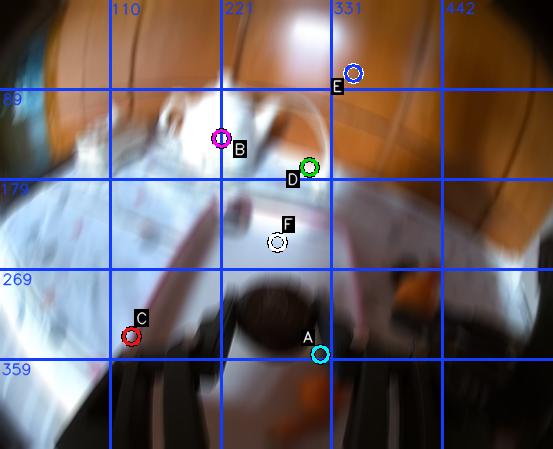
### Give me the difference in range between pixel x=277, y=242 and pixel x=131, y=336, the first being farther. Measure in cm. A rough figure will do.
15 centimetres

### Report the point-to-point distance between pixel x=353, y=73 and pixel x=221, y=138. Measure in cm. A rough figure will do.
31 centimetres

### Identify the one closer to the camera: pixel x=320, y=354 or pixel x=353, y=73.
pixel x=320, y=354

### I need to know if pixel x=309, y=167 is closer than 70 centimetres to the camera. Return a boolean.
true

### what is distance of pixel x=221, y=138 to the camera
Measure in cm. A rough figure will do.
32 centimetres

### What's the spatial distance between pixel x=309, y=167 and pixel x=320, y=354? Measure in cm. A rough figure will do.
38 centimetres

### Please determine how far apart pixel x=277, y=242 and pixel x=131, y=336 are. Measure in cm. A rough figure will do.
20 centimetres

